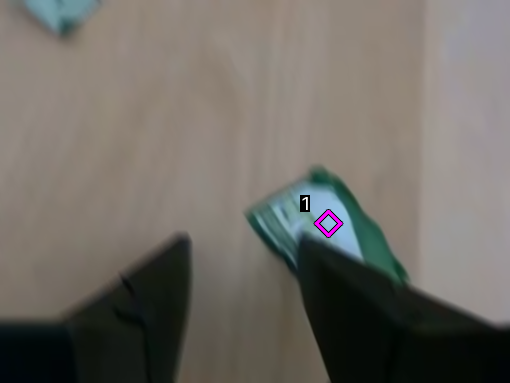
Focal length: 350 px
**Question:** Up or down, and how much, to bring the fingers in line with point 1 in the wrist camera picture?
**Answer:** Looking through the wrist camera, the vertical separation between the gripper's forward line and point 1 is 0.5 cm up.

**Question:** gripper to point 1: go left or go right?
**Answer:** Measured against the claw, point 1 lies right.

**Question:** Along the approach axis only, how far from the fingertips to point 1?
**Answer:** Along the gripper's pointing direction, point 1 lies ahead of the fingertips by 0.9 cm.

